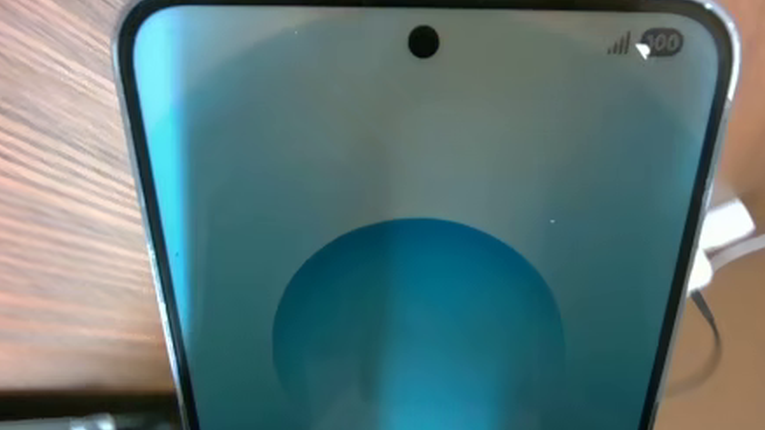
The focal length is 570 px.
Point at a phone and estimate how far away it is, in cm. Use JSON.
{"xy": [427, 149], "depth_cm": 6.8}
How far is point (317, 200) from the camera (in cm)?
7.0
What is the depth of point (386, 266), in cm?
7.4
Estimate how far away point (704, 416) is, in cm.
88.0
